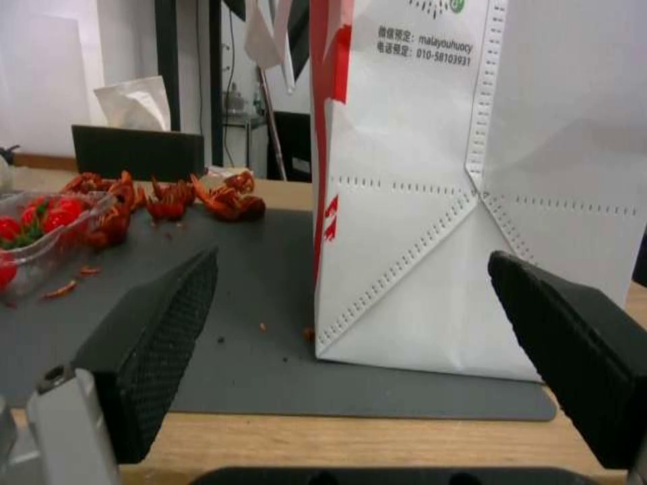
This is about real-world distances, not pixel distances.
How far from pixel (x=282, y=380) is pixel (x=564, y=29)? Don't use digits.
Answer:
Twenty-three centimetres.
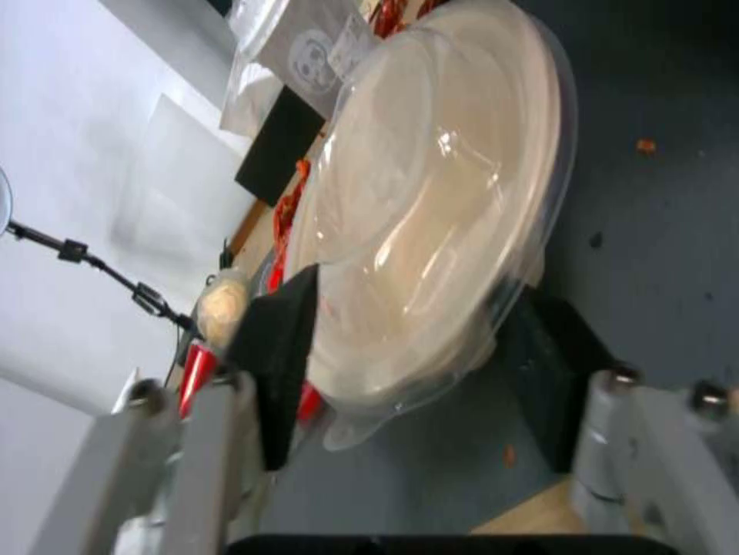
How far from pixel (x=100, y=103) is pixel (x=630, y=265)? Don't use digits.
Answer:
Eighty-five centimetres.
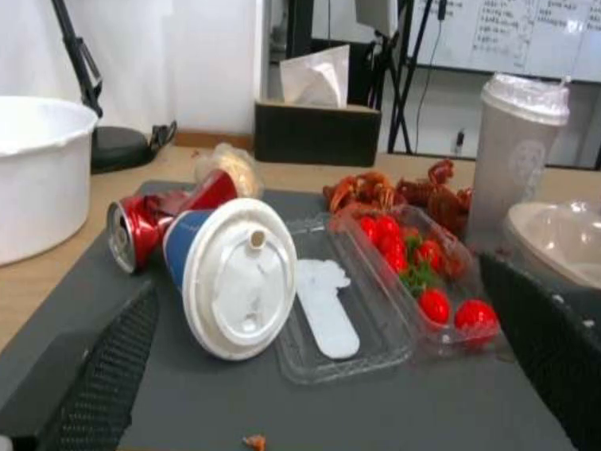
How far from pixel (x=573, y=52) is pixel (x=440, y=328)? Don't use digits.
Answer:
Two hundred ninety-eight centimetres.
